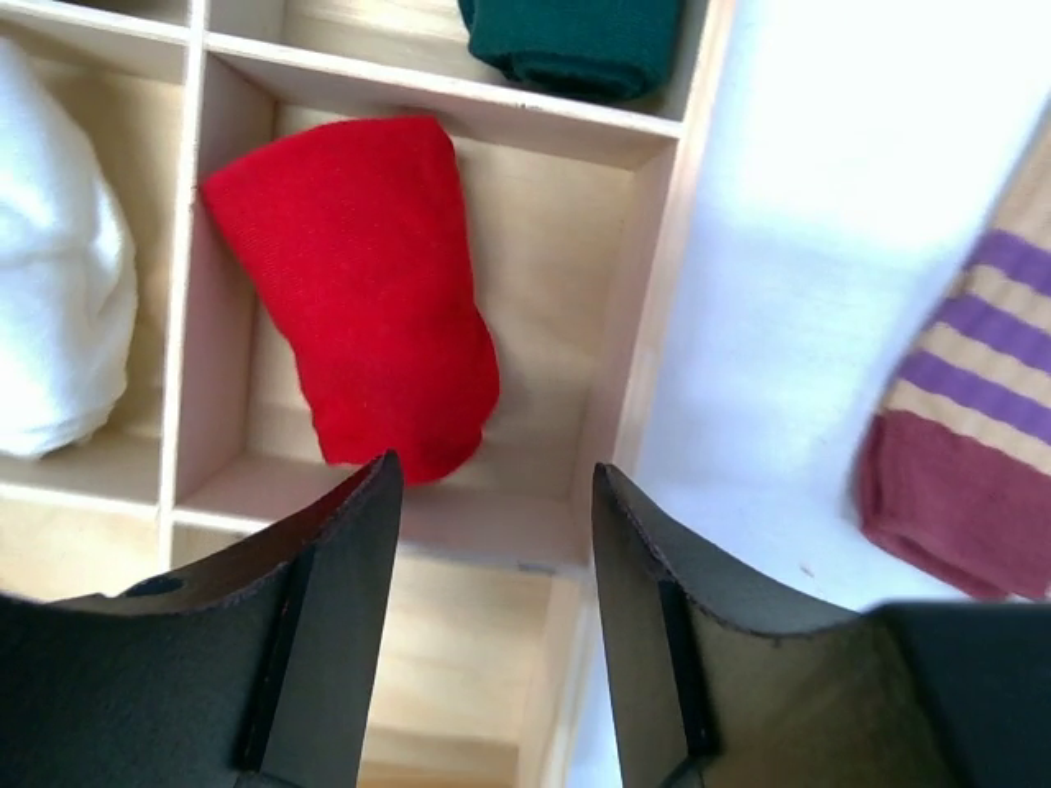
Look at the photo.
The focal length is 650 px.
Is the red rolled sock seen at (363, 296) more than 3 centimeters in width?
Yes
Roughly how long would you say the red rolled sock seen at (363, 296) is? No need to be exact. Use a full sentence.
The estimate for the length of the red rolled sock seen at (363, 296) is 9 centimeters.
Which is closer to the camera if you compare the white rolled sock seen at (50, 279) and the dark green rolled sock seen at (575, 40)? Use a full sentence.
Checking the white rolled sock seen at (50, 279) against the dark green rolled sock seen at (575, 40), the one with less depth is the dark green rolled sock.
